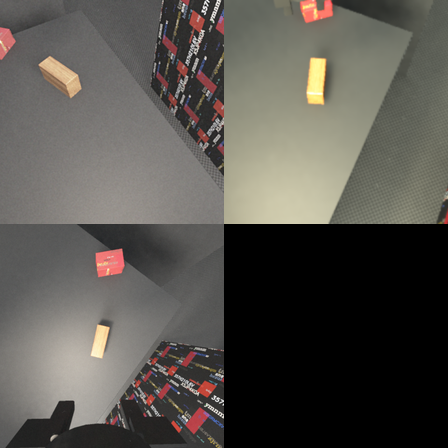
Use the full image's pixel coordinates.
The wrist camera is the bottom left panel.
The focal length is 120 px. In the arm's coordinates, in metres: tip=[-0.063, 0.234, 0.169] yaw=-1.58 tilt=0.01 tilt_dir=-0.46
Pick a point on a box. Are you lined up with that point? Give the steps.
Box: pixel (109, 262)
Where the gripper would land: (96, 351)
Gap right in the image: about 0.038 m
Gap up in the image: about 0.255 m
Image right, in the arm's axes = (cos(yaw), sin(yaw)) = (cos(-1.58), sin(-1.58)) = (-0.009, -1.000)
Image up, in the arm's axes = (-sin(yaw), cos(yaw)) = (1.000, -0.009)
Move = gap right * image right + gap up * image up = 0.038 * (-0.009, -1.000) + 0.255 * (1.000, -0.009) = (0.255, -0.040) m
New position = tip + move = (-0.063, 0.234) + (0.255, -0.040) = (0.192, 0.194) m
Length of the move = sqrt(0.255^2 + (-0.040)^2) = 0.258 m
Lined up (within 0.02 m)? 0.258 >= 0.02, so no
